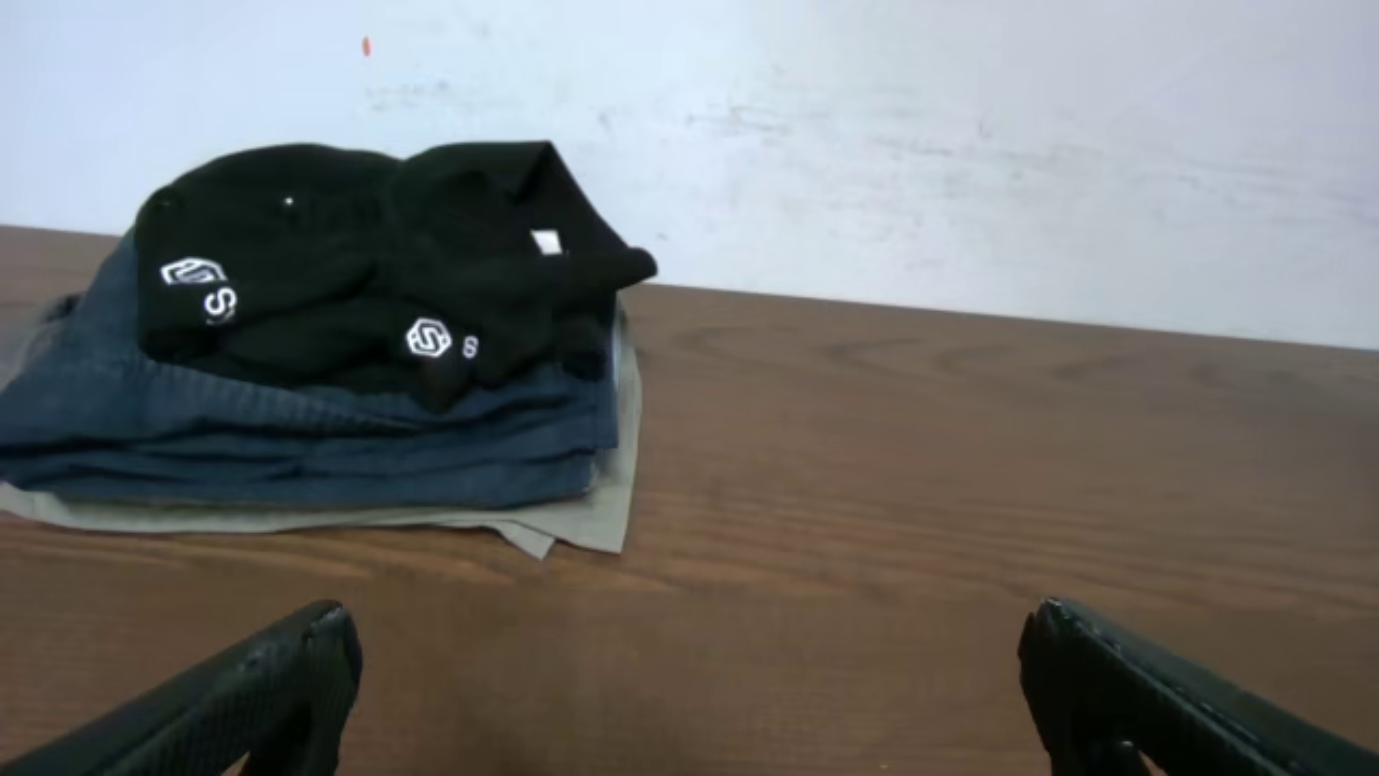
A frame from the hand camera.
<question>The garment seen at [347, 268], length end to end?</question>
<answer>23 centimetres</answer>
